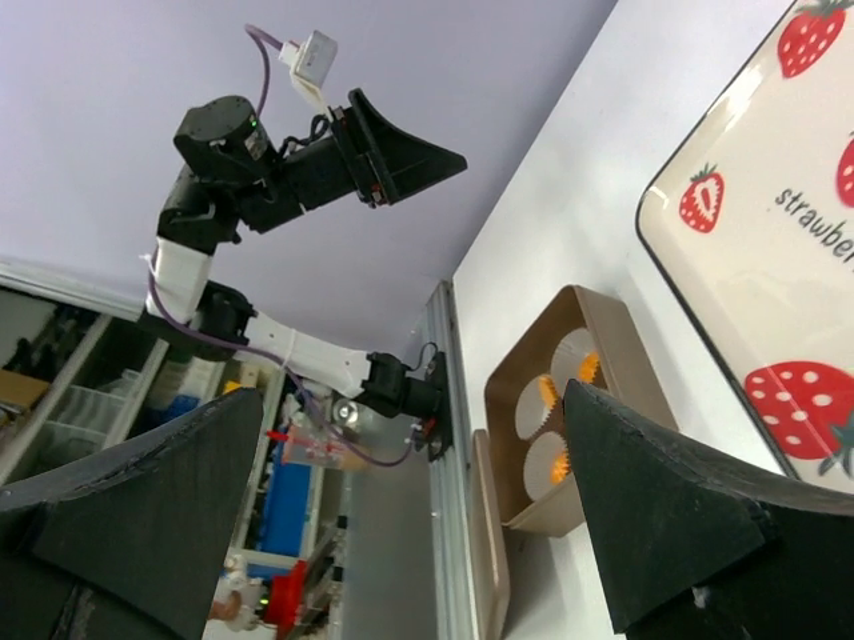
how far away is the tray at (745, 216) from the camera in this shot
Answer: 0.408 m.
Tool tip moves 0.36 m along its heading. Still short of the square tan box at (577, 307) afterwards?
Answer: Nope.
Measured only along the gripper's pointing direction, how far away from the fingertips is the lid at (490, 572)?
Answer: 0.052 m.
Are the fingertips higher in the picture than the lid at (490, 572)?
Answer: Yep.
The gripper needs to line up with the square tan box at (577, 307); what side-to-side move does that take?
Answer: Right by 0.152 m.
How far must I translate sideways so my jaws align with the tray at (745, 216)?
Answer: Right by 0.253 m.
